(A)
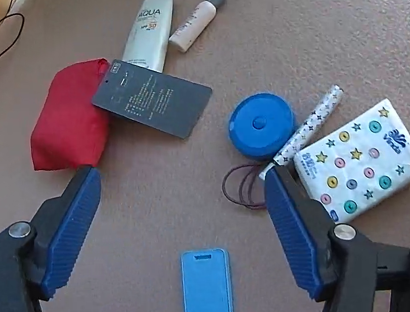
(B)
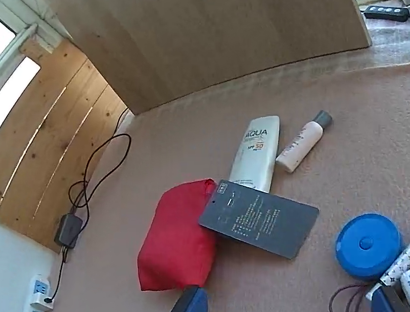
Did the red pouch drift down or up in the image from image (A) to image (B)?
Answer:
down
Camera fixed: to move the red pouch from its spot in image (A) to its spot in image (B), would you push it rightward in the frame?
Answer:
yes
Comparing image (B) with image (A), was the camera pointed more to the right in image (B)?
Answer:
no
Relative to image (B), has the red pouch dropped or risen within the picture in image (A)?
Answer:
risen
